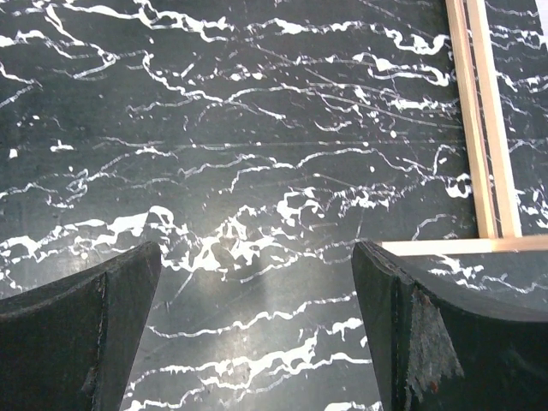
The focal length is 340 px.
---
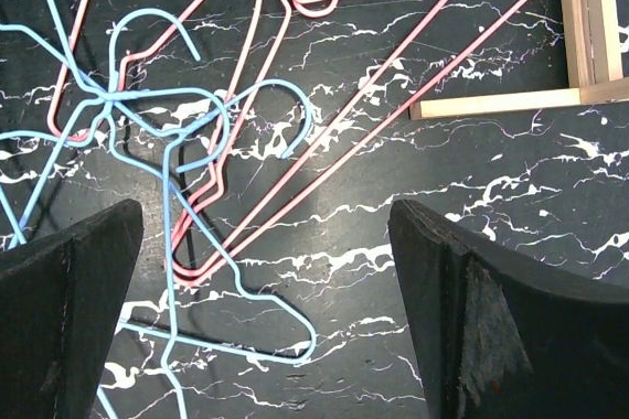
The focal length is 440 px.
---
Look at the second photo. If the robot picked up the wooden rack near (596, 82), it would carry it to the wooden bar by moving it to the left in the frame.
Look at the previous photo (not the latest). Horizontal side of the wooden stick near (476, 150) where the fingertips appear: left
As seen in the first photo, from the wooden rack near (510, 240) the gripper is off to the left.
